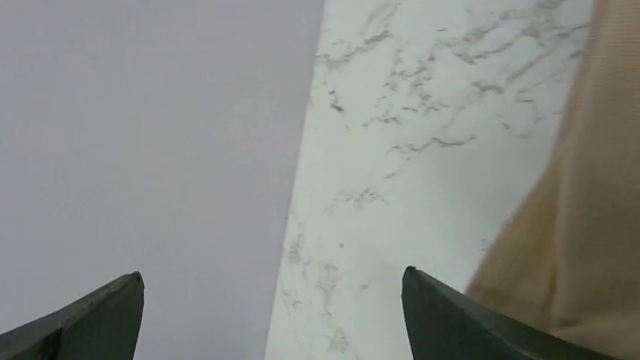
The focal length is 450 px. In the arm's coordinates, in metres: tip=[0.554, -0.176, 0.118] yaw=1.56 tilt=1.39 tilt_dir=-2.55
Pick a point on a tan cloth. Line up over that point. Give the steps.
Tan cloth: at (559, 271)
Going straight down, the gripper lands at: (512, 273)
Gap right in the image ≈ 0.041 m
Gap up in the image ≈ 0.002 m
Image right, in the arm's axes = (cos(yaw), sin(yaw)) = (cos(1.56), sin(1.56)) = (0.011, 1.000)
Image up, in the arm's axes = (-sin(yaw), cos(yaw)) = (-1.000, 0.011)
Move = gap right × image right + gap up × image up = 0.041 × (0.011, 1.000) + 0.002 × (-1.000, 0.011) = (-0.002, 0.041) m
New position = tip + move = (0.554, -0.176) + (-0.002, 0.041) = (0.552, -0.135) m
Length of the move = √((-0.002)² + 0.041²) = 0.041 m
Lined up to begin with (within 0.02 m)? 0.041 ≥ 0.02, so no
